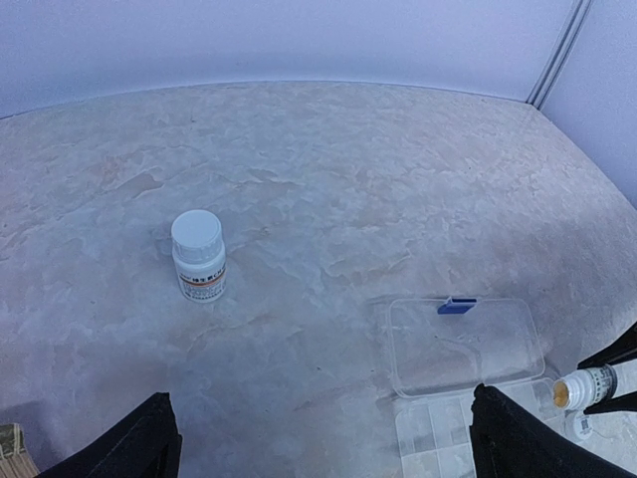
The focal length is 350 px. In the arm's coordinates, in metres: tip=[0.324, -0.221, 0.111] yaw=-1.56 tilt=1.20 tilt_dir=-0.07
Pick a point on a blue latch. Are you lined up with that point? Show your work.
Blue latch: pixel (457, 307)
Where the gripper would land if lowered vertically: (287, 455)
Error right in the image ≈ 0.124 m
Error up in the image ≈ 0.102 m
Image right, in the arm's axes = (cos(yaw), sin(yaw)) = (cos(-1.56), sin(-1.56)) = (0.011, -1.000)
Image up, in the arm's axes = (-sin(yaw), cos(yaw)) = (1.000, 0.011)
Move = error right × image right + error up × image up = 0.124 × (0.011, -1.000) + 0.102 × (1.000, 0.011) = (0.103, -0.123) m
Target = tip + move = (0.324, -0.221) + (0.103, -0.123) = (0.427, -0.344) m
Distance to move = √(0.103² + (-0.123)²) = 0.160 m
Lined up (within 0.02 m)? 0.160 ≥ 0.02, so no
